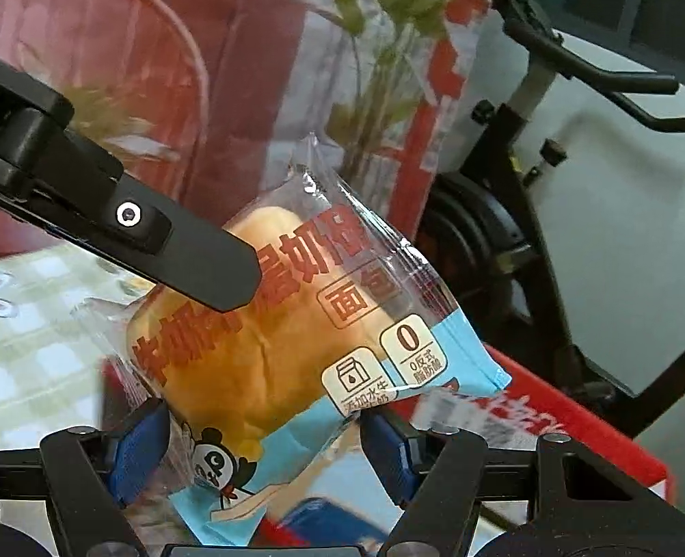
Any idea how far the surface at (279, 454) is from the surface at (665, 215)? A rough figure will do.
1162 millimeters
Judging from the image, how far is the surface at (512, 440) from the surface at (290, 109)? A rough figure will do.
524 millimeters
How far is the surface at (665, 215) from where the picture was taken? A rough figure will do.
987 millimeters
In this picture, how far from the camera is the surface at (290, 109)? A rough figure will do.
684 millimeters
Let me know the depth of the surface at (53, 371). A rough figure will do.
355 millimeters
